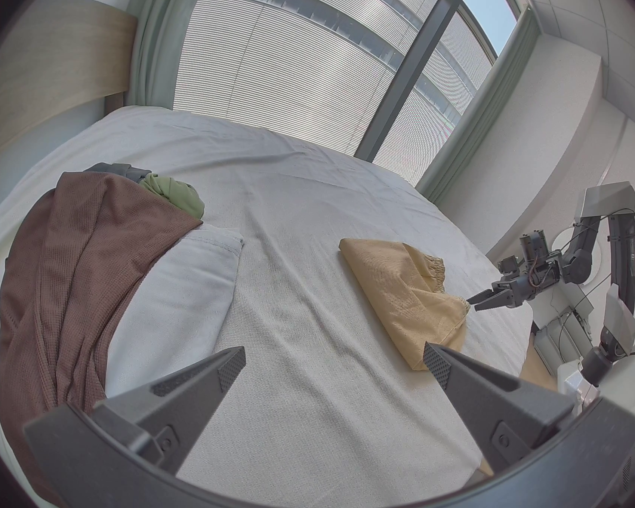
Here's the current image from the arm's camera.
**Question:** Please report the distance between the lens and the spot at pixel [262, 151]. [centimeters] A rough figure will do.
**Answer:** 63

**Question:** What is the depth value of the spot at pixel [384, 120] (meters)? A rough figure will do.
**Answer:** 1.20

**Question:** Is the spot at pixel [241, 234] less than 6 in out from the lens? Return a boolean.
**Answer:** False

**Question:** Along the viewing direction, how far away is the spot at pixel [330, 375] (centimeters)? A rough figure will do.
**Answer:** 21

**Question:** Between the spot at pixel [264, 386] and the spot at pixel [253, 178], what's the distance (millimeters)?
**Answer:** 446

